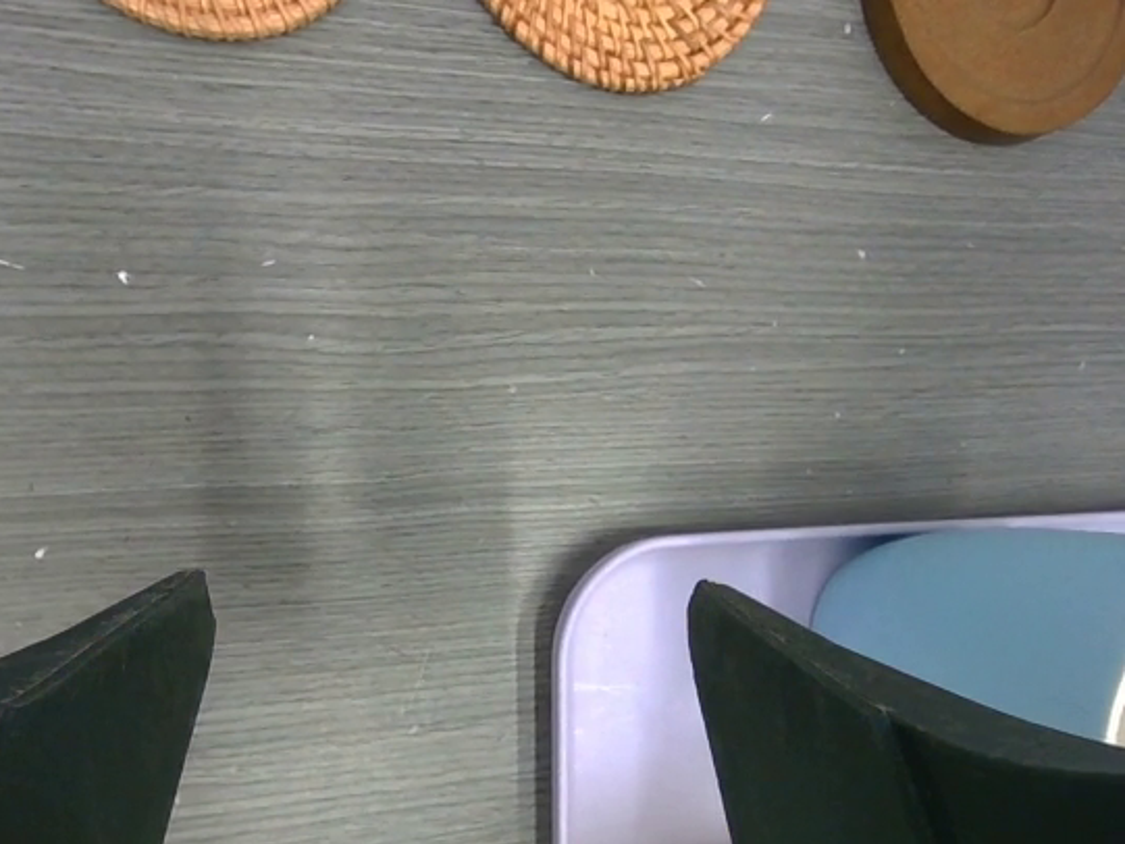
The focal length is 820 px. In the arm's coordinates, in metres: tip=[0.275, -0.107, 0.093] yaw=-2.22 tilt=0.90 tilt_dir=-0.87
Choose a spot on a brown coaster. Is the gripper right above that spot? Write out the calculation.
Brown coaster: at (633, 46)
Spot straight below the gripper: (371, 557)
Error right in the image ≈ 0.071 m
Error up in the image ≈ 0.147 m
Image right, in the arm's axes = (cos(yaw), sin(yaw)) = (cos(-2.22), sin(-2.22)) = (-0.605, -0.797)
Image up, in the arm's axes = (-sin(yaw), cos(yaw)) = (0.797, -0.605)
Move = error right × image right + error up × image up = 0.071 × (-0.605, -0.797) + 0.147 × (0.797, -0.605) = (0.074, -0.146) m
Target = tip + move = (0.275, -0.107) + (0.074, -0.146) = (0.349, -0.253) m
Length of the move = √(0.074² + (-0.146)²) = 0.164 m
Lined up (within 0.02 m)? 0.164 ≥ 0.02, so no
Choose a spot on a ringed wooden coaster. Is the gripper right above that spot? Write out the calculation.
Ringed wooden coaster: at (1011, 71)
Spot straight below the gripper: (371, 557)
Error right in the image ≈ 0.204 m
Error up in the image ≈ 0.158 m
Image right, in the arm's axes = (cos(yaw), sin(yaw)) = (cos(-2.22), sin(-2.22)) = (-0.605, -0.797)
Image up, in the arm's axes = (-sin(yaw), cos(yaw)) = (0.797, -0.605)
Move = error right × image right + error up × image up = 0.204 × (-0.605, -0.797) + 0.158 × (0.797, -0.605) = (0.003, -0.258) m
Target = tip + move = (0.275, -0.107) + (0.003, -0.258) = (0.278, -0.365) m
Length of the move = √(0.003² + (-0.258)²) = 0.258 m
Lined up (within 0.02 m)? 0.258 ≥ 0.02, so no
